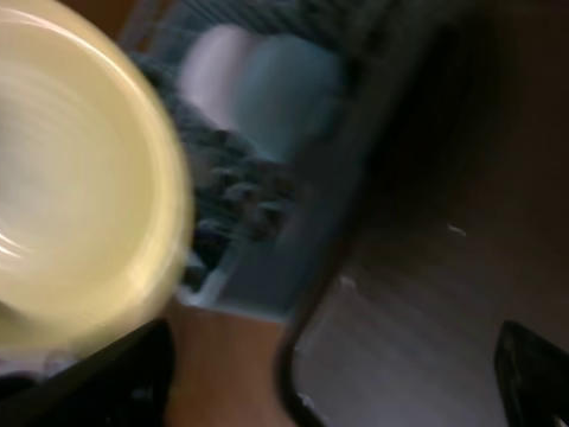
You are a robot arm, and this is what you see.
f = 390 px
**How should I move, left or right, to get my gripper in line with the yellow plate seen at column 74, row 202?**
left

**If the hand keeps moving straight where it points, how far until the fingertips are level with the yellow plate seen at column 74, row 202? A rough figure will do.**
4 inches

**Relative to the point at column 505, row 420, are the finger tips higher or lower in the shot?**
higher

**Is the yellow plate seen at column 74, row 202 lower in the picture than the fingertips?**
no

